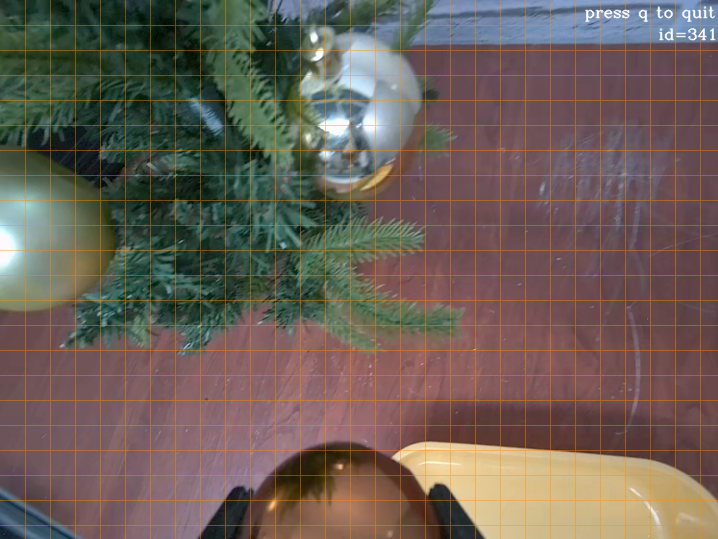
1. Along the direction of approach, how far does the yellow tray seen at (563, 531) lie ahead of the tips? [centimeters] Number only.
13.1
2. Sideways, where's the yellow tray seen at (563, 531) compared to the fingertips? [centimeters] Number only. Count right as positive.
+19.1
